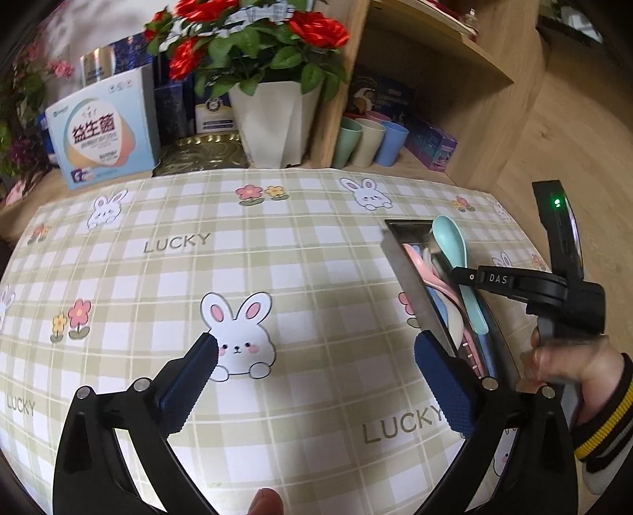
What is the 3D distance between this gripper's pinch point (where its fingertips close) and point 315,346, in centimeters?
10.3

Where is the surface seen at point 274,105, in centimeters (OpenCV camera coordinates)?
(-6.5, -25.2, 32.7)

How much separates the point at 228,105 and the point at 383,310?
2.007 ft

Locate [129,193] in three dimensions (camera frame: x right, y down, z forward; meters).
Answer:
(-0.322, -0.121, 0.322)

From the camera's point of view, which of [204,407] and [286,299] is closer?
[204,407]

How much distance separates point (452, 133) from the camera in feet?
1.823

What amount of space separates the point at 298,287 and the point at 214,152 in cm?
41.5

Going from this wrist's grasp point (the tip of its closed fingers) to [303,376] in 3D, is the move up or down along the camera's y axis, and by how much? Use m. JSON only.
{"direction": "down", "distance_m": 0.067}

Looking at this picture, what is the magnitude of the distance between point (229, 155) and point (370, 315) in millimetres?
444

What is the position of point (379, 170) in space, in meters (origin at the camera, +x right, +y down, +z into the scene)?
(0.155, -0.222, 0.538)

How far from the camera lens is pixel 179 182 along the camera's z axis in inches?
14.03

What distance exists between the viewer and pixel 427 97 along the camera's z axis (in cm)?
60.2

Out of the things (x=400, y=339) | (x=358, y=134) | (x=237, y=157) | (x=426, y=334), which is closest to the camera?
(x=426, y=334)

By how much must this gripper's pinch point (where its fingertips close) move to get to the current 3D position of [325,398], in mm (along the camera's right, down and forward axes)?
(10, 85, 61)

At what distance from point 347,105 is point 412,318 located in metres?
0.540

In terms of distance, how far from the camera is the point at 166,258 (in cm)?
25.6

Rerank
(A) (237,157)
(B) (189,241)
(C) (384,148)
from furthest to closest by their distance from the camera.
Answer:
(C) (384,148)
(A) (237,157)
(B) (189,241)

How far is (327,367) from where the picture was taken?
211mm

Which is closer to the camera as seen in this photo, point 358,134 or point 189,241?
point 189,241

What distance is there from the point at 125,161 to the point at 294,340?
51.3 cm

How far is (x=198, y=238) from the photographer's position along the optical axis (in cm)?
28.3

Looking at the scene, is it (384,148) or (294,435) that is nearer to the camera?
(294,435)

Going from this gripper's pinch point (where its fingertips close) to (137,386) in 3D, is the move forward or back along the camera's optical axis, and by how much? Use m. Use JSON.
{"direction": "back", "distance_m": 0.069}

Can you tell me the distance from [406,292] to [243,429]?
22.9 cm

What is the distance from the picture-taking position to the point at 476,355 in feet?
0.773

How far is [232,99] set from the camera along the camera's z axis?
0.332 metres

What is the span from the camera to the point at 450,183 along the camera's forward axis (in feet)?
1.928
